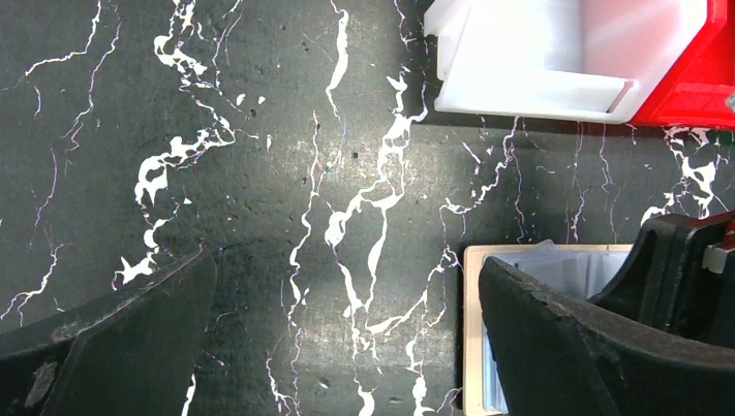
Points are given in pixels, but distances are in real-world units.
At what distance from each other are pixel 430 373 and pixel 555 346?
0.631ft

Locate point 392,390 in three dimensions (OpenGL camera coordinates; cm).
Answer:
(1.5, -11.0, -26.9)

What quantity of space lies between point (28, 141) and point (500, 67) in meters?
0.253

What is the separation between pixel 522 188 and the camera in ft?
0.947

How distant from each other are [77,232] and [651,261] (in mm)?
273

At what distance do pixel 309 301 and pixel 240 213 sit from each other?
0.213 ft

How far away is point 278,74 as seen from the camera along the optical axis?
257 millimetres

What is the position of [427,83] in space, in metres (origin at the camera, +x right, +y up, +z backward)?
(0.037, 0.077, -0.276)

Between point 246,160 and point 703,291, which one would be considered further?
point 246,160

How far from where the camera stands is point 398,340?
0.270 metres

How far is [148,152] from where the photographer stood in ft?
0.792

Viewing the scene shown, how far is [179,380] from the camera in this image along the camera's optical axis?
118 mm

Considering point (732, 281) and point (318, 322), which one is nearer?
point (732, 281)

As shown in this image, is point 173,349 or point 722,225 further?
point 722,225

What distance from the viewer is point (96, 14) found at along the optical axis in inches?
9.31

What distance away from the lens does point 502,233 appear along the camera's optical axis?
28.5 centimetres

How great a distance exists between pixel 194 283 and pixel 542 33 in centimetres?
26.7

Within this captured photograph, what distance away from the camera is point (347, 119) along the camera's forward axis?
265 mm

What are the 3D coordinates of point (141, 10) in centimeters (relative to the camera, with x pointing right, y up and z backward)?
(-12.5, 10.9, -24.1)

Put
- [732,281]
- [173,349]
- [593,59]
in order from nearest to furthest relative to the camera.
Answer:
[173,349] < [732,281] < [593,59]

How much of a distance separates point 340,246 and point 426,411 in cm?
11.5

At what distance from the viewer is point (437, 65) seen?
0.270 metres

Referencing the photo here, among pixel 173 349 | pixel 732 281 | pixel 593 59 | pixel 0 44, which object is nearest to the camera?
pixel 173 349
